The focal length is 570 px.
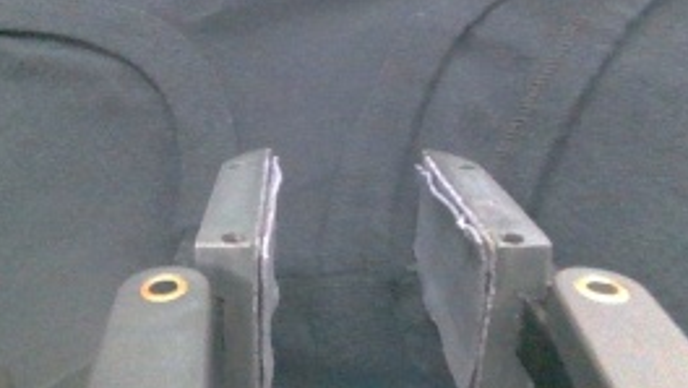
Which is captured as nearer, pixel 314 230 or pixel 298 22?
pixel 314 230

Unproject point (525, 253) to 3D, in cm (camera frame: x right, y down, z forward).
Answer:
(2.3, 0.8, 7.5)

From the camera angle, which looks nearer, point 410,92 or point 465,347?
point 465,347

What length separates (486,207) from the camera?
0.09 m

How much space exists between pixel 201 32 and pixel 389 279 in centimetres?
10.1

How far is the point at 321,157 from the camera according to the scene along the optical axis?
0.521 feet

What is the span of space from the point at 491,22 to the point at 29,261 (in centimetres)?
15.4

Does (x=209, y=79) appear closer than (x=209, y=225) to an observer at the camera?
No

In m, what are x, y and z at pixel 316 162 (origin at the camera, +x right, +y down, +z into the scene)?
(-0.008, -0.009, 0.158)

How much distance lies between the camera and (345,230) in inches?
5.84

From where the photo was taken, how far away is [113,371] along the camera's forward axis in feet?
0.18

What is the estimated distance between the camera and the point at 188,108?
6.51 inches

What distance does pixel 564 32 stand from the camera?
183 mm

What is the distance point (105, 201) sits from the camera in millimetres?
150

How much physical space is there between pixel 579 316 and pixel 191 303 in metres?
0.04

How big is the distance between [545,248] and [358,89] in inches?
4.10

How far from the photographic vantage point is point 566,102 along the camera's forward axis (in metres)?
0.17

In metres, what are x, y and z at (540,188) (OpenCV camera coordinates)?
(0.052, -0.002, 0.156)

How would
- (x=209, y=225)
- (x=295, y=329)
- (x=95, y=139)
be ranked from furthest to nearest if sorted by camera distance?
1. (x=95, y=139)
2. (x=295, y=329)
3. (x=209, y=225)

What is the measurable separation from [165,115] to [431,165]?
0.09 meters

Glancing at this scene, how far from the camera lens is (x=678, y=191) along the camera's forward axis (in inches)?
6.17

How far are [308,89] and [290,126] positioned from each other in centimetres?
1.4

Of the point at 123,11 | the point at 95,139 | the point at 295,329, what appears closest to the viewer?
the point at 295,329
